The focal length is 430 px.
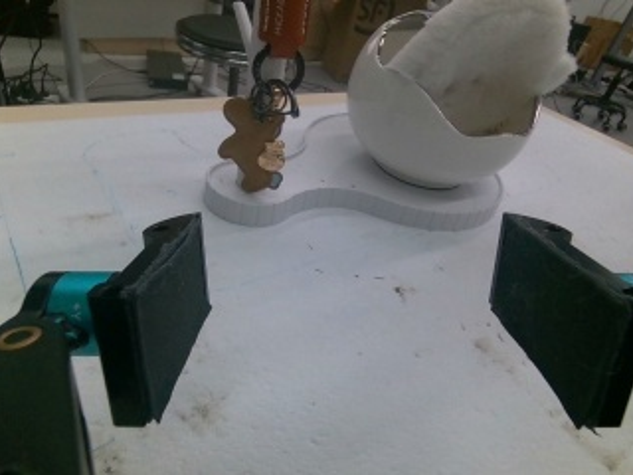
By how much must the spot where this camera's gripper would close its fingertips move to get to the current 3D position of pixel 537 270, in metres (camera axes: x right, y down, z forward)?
(0.037, -0.001, -0.025)

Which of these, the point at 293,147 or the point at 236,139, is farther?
the point at 293,147

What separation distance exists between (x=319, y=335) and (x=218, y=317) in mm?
49

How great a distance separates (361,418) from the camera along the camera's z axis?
0.177 m

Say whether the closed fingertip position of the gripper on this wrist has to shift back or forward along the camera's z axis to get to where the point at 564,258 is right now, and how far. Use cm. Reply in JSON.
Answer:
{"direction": "back", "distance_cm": 3.3}

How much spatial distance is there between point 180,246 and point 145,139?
26.7 cm

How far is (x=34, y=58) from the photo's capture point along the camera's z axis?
6.288ft

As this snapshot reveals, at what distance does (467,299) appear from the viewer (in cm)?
25.2

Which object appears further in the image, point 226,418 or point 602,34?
point 602,34

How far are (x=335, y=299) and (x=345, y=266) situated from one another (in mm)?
30

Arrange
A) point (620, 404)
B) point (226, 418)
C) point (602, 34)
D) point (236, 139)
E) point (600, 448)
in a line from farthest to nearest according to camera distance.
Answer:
point (602, 34) > point (236, 139) > point (600, 448) > point (226, 418) > point (620, 404)

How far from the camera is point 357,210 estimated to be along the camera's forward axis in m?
0.303

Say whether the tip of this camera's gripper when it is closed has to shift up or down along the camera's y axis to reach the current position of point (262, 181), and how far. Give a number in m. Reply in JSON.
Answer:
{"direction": "up", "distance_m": 0.043}

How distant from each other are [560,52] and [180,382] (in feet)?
0.917

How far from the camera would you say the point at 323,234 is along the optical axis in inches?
10.80

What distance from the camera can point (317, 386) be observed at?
0.607ft

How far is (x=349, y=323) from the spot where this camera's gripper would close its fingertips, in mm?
111

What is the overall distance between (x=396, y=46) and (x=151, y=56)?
2.265 m

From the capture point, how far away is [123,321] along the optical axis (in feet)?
0.230

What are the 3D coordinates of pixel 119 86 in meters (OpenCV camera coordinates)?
(-0.923, -0.710, 1.995)

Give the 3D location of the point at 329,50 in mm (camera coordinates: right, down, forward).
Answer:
(82, -1210, 2774)

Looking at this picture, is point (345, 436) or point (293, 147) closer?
point (345, 436)

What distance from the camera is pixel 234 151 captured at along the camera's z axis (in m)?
0.256

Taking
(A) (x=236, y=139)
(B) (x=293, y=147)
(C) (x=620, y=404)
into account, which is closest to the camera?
(C) (x=620, y=404)

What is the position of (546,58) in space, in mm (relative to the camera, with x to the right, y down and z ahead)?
(140, -109, 260)

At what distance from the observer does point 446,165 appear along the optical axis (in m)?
0.286

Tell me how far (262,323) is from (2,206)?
160 mm
